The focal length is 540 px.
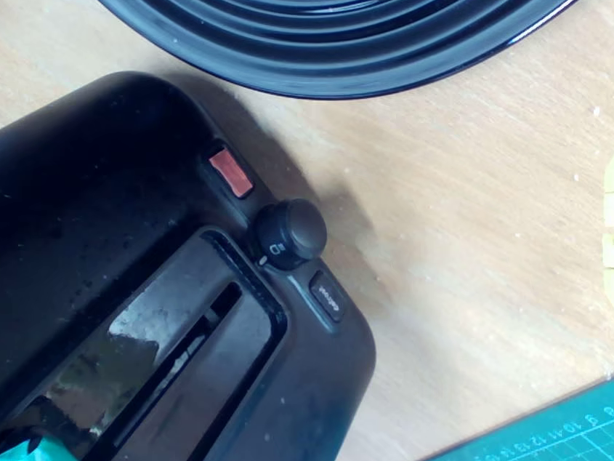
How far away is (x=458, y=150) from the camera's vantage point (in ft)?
0.924

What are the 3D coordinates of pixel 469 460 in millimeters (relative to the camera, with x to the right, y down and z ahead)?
(122, 173, 405)

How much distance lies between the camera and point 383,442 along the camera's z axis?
1.460 feet

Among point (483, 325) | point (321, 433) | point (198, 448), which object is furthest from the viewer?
point (483, 325)

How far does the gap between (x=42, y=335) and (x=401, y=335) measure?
244 millimetres

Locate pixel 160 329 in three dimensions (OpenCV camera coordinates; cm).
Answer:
(-6.1, 4.1, 22.4)

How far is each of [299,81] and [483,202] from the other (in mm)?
117

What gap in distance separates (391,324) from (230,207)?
15.6 cm

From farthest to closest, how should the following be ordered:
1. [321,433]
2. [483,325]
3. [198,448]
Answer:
[483,325] > [321,433] > [198,448]

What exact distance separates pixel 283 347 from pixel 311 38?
0.503ft

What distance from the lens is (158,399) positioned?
0.697 feet

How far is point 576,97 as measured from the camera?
0.243 m

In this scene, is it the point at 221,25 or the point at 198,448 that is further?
the point at 221,25

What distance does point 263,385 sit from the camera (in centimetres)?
25.1

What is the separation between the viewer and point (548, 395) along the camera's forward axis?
1.115ft

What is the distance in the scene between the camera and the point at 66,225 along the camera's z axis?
8.44 inches

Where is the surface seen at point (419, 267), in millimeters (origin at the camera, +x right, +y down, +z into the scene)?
(70, 23, 333)

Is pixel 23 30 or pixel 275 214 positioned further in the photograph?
pixel 23 30

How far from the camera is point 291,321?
275 millimetres

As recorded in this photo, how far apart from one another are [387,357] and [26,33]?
13.69 inches

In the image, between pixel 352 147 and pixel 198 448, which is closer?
pixel 198 448

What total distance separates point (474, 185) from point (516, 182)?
0.021 meters

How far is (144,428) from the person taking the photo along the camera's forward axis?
0.204m
